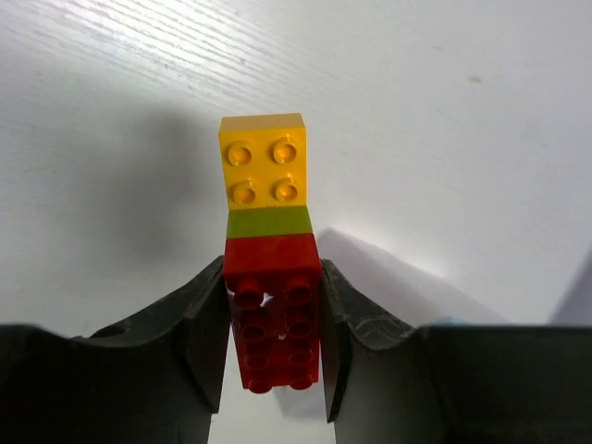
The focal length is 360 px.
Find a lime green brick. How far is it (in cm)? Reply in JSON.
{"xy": [276, 221], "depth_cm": 13.6}
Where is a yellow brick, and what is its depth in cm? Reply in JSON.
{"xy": [262, 147], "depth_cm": 12.9}
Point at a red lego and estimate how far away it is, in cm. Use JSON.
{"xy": [272, 272], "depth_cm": 11.8}
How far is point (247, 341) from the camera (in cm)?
12.5
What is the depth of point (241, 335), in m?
0.12
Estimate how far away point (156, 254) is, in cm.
25.4
